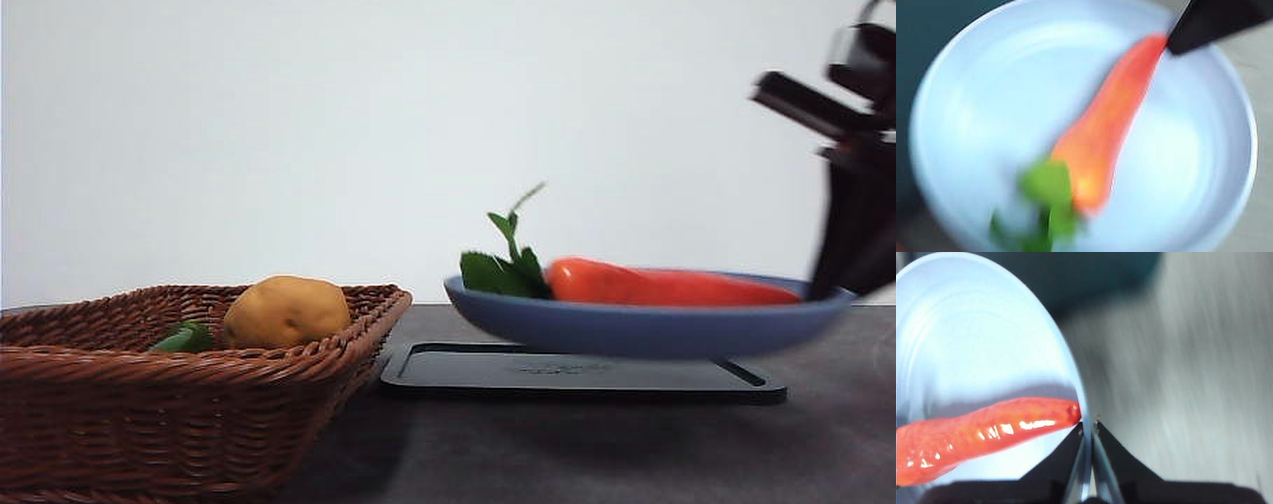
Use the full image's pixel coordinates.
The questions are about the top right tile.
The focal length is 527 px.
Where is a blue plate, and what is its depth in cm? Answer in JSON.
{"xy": [1010, 69], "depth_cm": 37.5}
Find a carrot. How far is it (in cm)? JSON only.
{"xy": [1108, 121], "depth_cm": 33.6}
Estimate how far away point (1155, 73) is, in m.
0.38
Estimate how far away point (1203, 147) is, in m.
0.36
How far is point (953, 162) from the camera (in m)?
0.34
